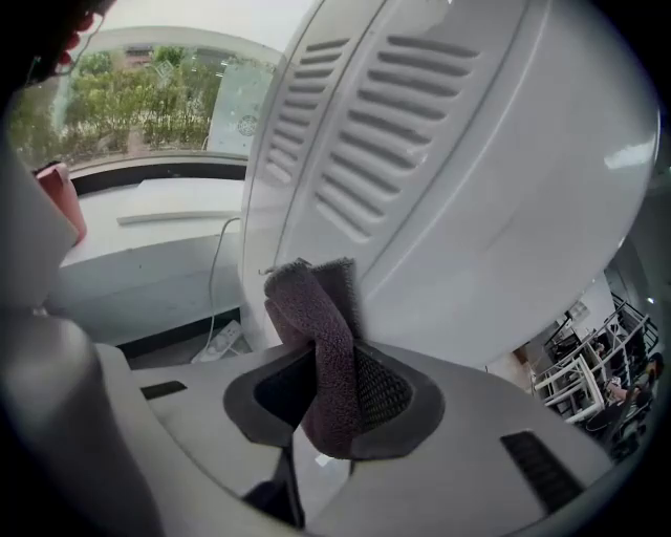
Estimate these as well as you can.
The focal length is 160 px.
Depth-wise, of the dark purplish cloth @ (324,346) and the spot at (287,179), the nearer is the dark purplish cloth @ (324,346).
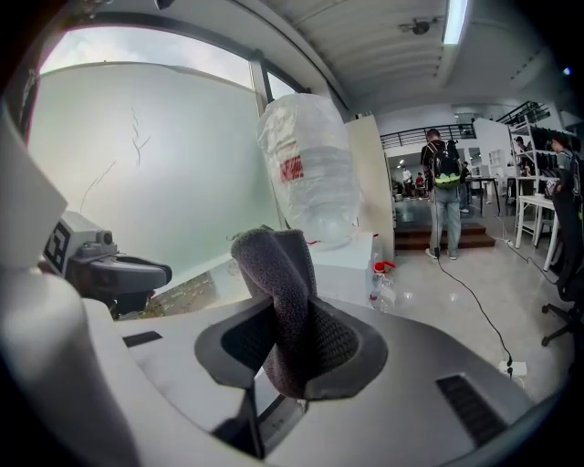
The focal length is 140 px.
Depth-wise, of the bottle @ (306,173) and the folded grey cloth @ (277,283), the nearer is the folded grey cloth.
